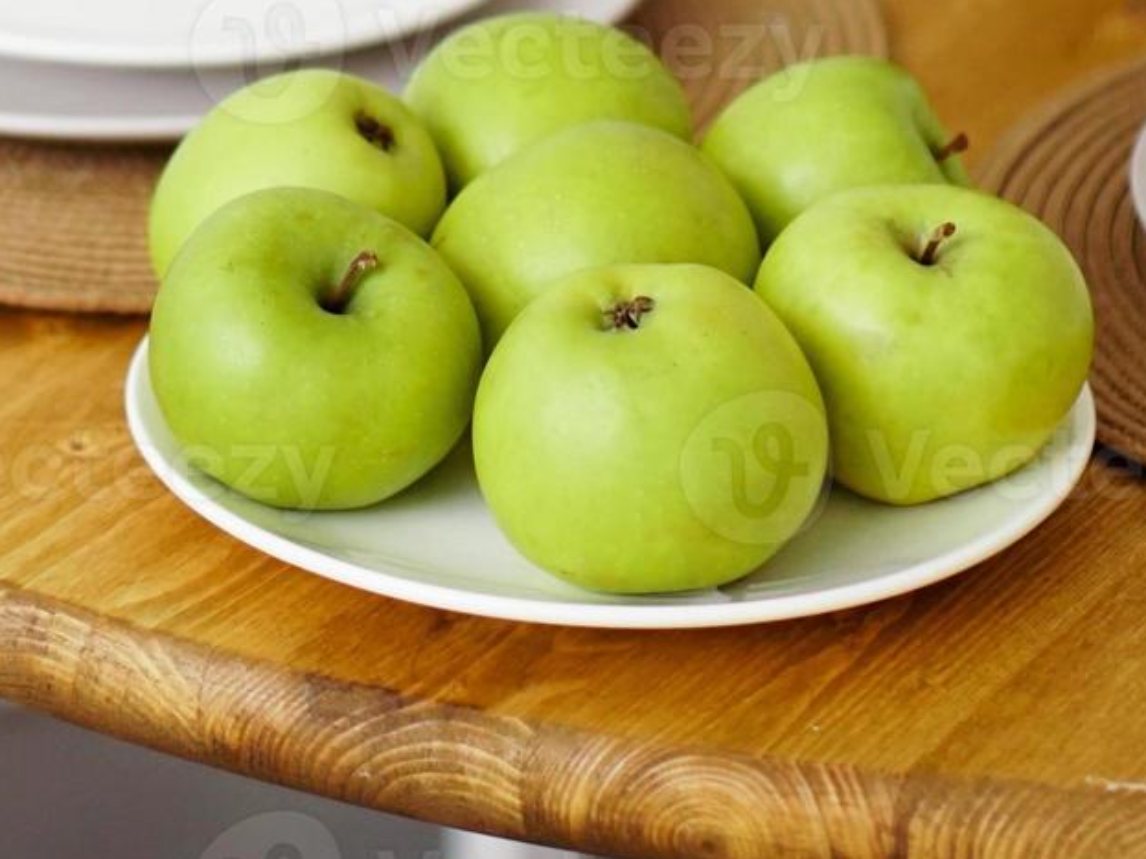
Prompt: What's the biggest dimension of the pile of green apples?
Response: 21 centimeters

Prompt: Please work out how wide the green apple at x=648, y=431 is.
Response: 7 centimeters

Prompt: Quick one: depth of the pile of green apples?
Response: 106 centimeters

